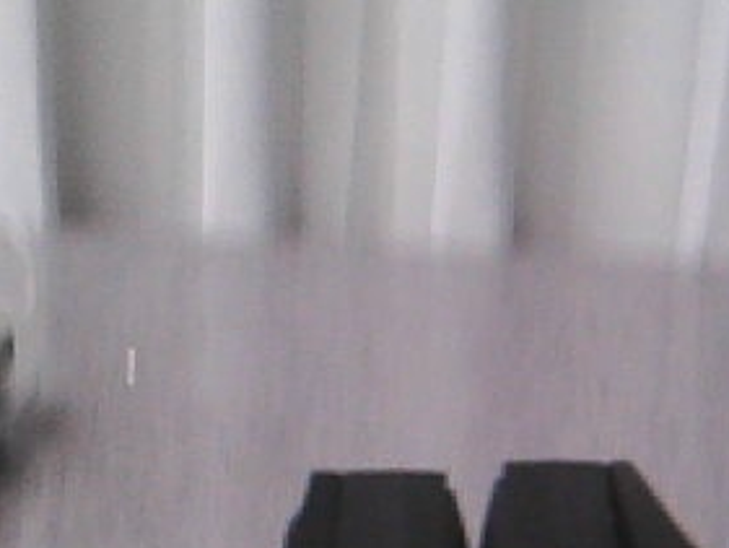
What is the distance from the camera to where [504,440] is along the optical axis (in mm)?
476

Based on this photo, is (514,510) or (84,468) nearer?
(514,510)

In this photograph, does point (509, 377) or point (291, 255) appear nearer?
point (509, 377)

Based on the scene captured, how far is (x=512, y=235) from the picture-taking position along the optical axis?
2.421 ft

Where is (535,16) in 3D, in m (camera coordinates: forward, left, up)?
(0.704, -0.096, 0.144)

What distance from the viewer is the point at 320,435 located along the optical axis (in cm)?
47.7

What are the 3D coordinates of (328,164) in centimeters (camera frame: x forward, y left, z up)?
(74.3, 2.1, 6.4)

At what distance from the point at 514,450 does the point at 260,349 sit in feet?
0.462

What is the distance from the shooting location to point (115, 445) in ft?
1.524

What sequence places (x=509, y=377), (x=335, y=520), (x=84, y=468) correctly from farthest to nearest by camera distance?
(x=509, y=377) → (x=84, y=468) → (x=335, y=520)

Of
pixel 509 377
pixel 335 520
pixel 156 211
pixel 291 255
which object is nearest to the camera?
pixel 335 520

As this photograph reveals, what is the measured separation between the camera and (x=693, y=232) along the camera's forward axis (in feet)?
2.367

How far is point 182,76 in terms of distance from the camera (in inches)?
28.83

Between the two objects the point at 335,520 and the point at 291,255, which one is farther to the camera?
the point at 291,255

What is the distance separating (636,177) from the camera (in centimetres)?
72.7

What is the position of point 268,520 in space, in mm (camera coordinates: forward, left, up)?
(412, 30, -78)

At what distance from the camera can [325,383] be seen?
20.64 inches

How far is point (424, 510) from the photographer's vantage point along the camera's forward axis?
0.101m

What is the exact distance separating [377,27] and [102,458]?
0.347 metres

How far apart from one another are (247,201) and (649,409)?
1.006ft

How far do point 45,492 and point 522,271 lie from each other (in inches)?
12.98

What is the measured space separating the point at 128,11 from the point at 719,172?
0.348 metres

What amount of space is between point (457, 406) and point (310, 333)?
0.337ft
